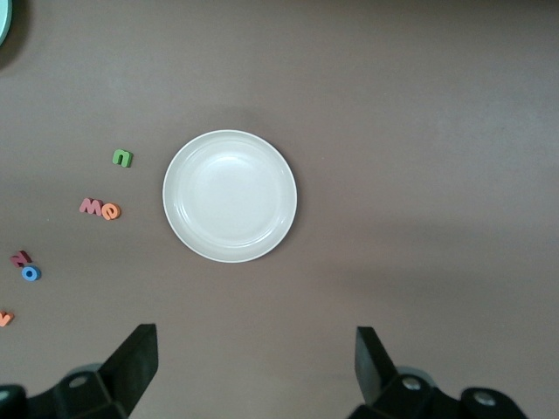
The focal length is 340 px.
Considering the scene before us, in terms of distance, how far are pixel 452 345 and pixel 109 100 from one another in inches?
26.31

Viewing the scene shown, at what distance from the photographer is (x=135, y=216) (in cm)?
53.5

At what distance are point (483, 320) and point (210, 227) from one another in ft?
1.534

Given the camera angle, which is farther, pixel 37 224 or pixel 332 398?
pixel 332 398

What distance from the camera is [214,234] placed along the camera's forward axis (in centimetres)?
53.1

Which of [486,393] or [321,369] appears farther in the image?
[321,369]

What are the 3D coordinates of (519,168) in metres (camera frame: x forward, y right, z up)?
(0.501, 0.355, 0.064)

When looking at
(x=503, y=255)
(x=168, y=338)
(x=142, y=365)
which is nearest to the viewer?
(x=142, y=365)

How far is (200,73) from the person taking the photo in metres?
0.490

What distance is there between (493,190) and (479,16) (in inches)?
9.78

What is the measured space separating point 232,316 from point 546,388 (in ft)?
1.781

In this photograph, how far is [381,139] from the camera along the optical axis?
0.500 meters

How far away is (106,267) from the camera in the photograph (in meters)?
0.553

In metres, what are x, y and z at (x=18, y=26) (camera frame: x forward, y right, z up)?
(0.487, -0.381, 0.267)

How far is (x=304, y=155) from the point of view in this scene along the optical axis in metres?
0.508

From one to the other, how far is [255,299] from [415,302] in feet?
0.853

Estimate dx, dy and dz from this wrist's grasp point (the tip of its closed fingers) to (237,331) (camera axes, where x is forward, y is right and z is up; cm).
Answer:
(40.4, -6.4, -14.3)

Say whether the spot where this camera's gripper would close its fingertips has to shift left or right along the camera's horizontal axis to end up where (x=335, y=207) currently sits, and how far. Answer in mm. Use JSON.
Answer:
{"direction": "right", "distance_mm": 94}

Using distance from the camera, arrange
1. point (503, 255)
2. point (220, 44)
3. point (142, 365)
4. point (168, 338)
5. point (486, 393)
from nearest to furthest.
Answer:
point (486, 393)
point (142, 365)
point (220, 44)
point (503, 255)
point (168, 338)

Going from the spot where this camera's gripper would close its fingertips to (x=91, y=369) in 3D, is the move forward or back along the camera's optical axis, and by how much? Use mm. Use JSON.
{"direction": "back", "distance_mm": 56}

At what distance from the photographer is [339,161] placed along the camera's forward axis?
50.8 cm

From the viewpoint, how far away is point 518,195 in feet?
1.668

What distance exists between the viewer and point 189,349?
0.577m

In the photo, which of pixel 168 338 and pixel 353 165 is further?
pixel 168 338

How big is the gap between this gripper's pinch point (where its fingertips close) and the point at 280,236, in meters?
0.346

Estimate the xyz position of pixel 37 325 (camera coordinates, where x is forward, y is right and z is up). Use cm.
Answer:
(57.9, -42.3, -19.8)

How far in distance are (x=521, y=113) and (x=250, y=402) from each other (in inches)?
25.05
